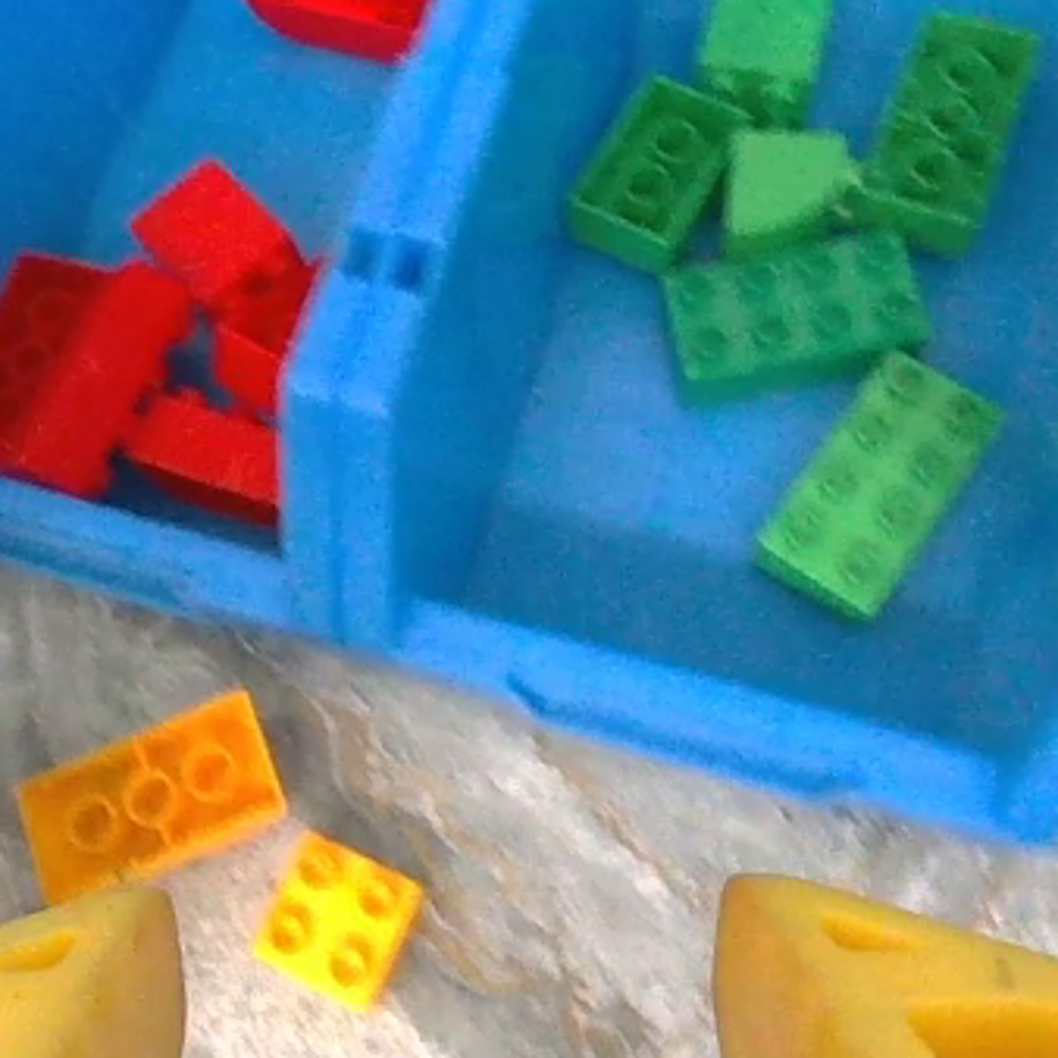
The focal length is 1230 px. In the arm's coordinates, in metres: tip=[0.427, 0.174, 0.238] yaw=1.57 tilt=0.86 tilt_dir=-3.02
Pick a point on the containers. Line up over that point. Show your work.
Containers: at (370, 323)
Spot straight below the gripper: (584, 985)
Error right in the image: about -0.027 m
Error up in the image: about 0.117 m
Image right, in the arm's axes = (cos(yaw), sin(yaw)) = (cos(1.57), sin(1.57)) = (0.001, 1.000)
Image up, in the arm's axes = (-sin(yaw), cos(yaw)) = (-1.000, 0.001)
Move = error right * image right + error up * image up = -0.027 * (0.001, 1.000) + 0.117 * (-1.000, 0.001) = (-0.117, -0.027) m
New position = tip + move = (0.427, 0.174) + (-0.117, -0.027) = (0.310, 0.147) m
Distance to move = sqrt((-0.117)^2 + (-0.027)^2) = 0.120 m
Lined up to begin with (within 0.02 m)? 0.120 >= 0.02, so no
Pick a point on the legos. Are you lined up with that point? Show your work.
Legos: at (796, 311)
Spot straight below the gripper: (584, 985)
Error right in the image: about 0.068 m
Error up in the image: about 0.161 m
Image right, in the arm's axes = (cos(yaw), sin(yaw)) = (cos(1.57), sin(1.57)) = (0.001, 1.000)
Image up, in the arm's axes = (-sin(yaw), cos(yaw)) = (-1.000, 0.001)
Move = error right * image right + error up * image up = 0.068 * (0.001, 1.000) + 0.161 * (-1.000, 0.001) = (-0.161, 0.068) m
New position = tip + move = (0.427, 0.174) + (-0.161, 0.068) = (0.266, 0.242) m
Distance to move = sqrt((-0.161)^2 + 0.068^2) = 0.175 m
Lined up (within 0.02 m)? 0.175 >= 0.02, so no
